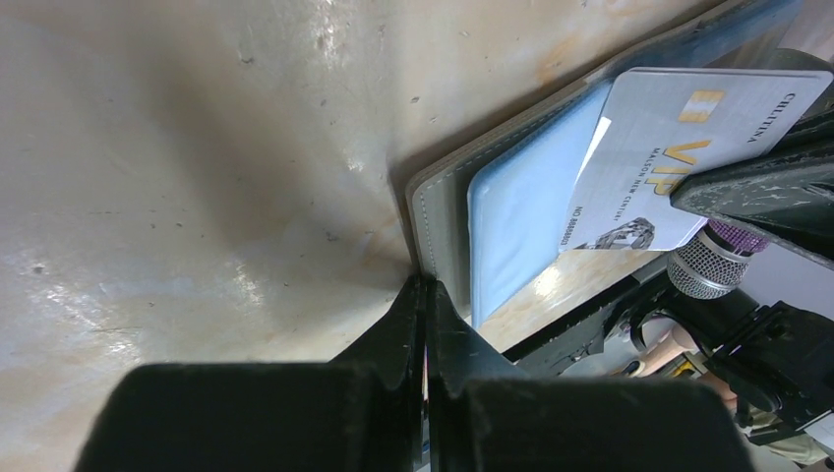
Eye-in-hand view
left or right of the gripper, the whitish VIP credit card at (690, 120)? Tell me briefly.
I'm going with right.
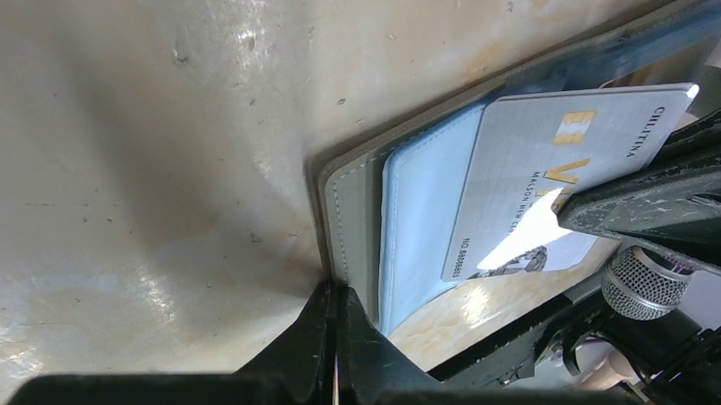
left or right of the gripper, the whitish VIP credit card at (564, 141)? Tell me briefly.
I'm going with right.
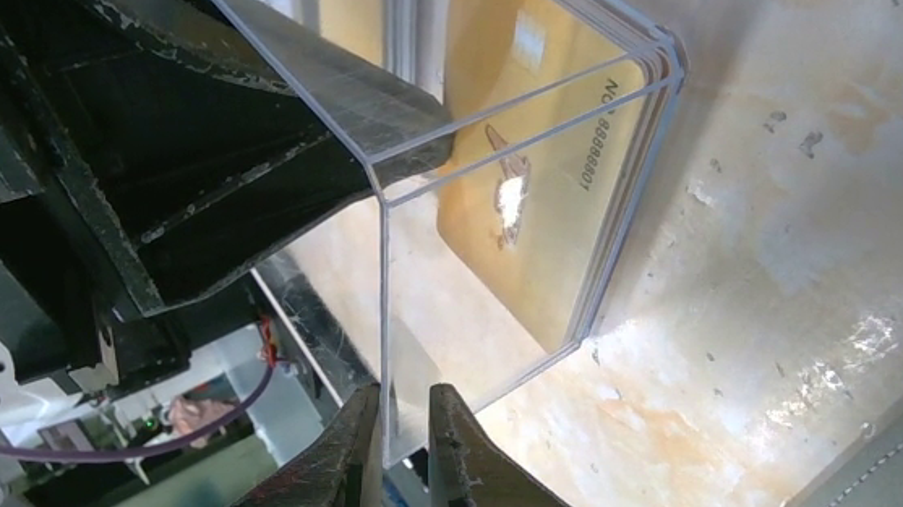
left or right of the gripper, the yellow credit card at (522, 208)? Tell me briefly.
I'm going with right.
